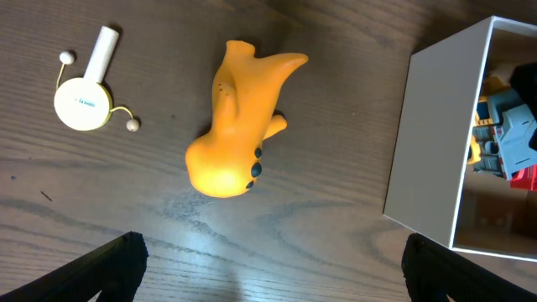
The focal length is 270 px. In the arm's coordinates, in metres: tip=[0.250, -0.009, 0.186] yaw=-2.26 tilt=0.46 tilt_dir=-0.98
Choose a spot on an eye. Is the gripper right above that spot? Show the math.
Eye: at (256, 168)
Spot straight below the gripper: (246, 188)
Error right in the picture ≈ 0.008 m
Error up in the picture ≈ 0.017 m
Picture right, in the arm's axes = (cos(yaw), sin(yaw)) = (cos(-2.26), sin(-2.26)) = (-0.636, -0.772)
Picture up, in the arm's axes = (-sin(yaw), cos(yaw)) = (0.772, -0.636)
Move = error right · picture right + error up · picture up = 0.008 · (-0.636, -0.772) + 0.017 · (0.772, -0.636) = (0.008, -0.017) m
Target = tip + move = (0.250, -0.009) + (0.008, -0.017) = (0.258, -0.026) m
Length of the move = √(0.008² + (-0.017)²) = 0.019 m
Lined up (within 0.02 m)? 0.019 < 0.02, so yes
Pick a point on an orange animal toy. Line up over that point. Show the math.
Orange animal toy: at (224, 152)
Spot straight below the gripper: (246, 188)
Error right in the picture ≈ -0.019 m
Error up in the picture ≈ 0.031 m
Picture right, in the arm's axes = (cos(yaw), sin(yaw)) = (cos(-2.26), sin(-2.26)) = (-0.636, -0.772)
Picture up, in the arm's axes = (-sin(yaw), cos(yaw)) = (0.772, -0.636)
Move = error right · picture right + error up · picture up = -0.019 · (-0.636, -0.772) + 0.031 · (0.772, -0.636) = (0.036, -0.005) m
Target = tip + move = (0.250, -0.009) + (0.036, -0.005) = (0.286, -0.014) m
Length of the move = √(0.036² + (-0.005)²) = 0.036 m
Already lined up (within 0.02 m)? 0.036 ≥ 0.02, so no
